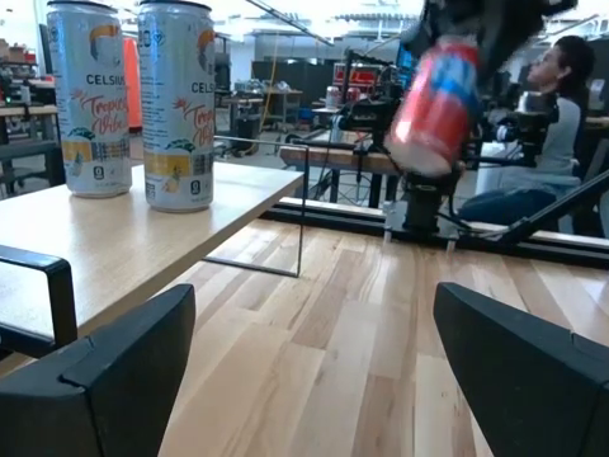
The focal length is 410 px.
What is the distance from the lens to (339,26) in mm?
3895

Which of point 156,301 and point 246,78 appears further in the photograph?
point 246,78

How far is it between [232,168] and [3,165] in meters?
3.753

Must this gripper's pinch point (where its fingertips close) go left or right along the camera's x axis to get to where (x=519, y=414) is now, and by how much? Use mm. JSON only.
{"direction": "right", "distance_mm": 36}

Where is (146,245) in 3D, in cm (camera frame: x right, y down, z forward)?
(-10.5, 1.1, 26.6)

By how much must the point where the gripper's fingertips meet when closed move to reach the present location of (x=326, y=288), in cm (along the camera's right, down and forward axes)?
(2.4, 6.0, 43.9)

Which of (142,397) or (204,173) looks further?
(204,173)

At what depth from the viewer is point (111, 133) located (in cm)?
34.8

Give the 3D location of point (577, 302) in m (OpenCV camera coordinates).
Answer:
(0.361, 0.099, 0.560)

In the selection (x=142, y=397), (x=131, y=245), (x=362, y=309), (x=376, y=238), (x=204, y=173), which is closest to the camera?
(x=142, y=397)

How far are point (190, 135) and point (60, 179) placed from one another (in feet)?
11.438

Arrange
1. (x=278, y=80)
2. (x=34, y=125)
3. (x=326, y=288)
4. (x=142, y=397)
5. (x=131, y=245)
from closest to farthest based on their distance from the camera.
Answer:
1. (x=142, y=397)
2. (x=131, y=245)
3. (x=326, y=288)
4. (x=34, y=125)
5. (x=278, y=80)

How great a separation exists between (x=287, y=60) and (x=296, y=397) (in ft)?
13.508

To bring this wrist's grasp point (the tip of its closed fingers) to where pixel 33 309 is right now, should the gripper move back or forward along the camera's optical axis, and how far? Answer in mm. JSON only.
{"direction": "forward", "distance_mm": 72}

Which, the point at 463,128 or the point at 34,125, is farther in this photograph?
the point at 34,125

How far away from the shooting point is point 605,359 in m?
0.067

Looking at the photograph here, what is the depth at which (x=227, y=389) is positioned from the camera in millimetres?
353

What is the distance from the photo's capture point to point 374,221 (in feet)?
2.615

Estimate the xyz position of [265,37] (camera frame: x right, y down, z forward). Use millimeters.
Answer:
(-385, -1869, 4008)

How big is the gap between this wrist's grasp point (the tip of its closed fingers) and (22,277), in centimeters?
18.2

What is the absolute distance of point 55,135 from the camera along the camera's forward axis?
11.133ft

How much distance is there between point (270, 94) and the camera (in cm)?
407.6

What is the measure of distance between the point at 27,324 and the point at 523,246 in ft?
2.409

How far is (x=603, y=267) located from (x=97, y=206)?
0.748 metres

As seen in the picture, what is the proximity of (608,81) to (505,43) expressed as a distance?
166.98 inches

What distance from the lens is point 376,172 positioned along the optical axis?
179.0 centimetres

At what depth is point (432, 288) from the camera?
571 mm
